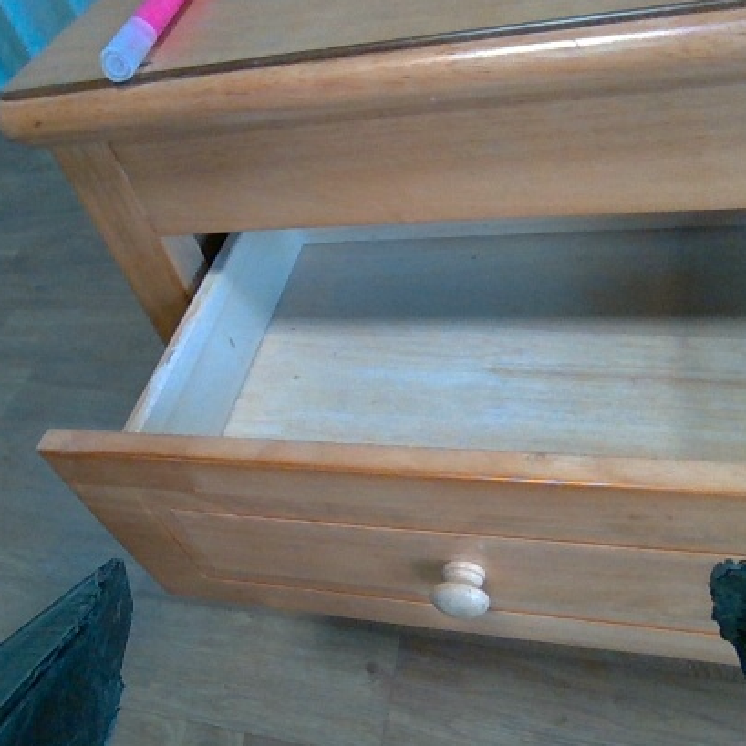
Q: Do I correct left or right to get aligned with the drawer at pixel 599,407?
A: Right
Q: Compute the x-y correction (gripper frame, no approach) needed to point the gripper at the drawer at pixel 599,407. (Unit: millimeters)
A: Right 125 millimetres; down 126 millimetres
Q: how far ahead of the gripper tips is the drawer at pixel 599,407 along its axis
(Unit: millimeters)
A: 272 millimetres
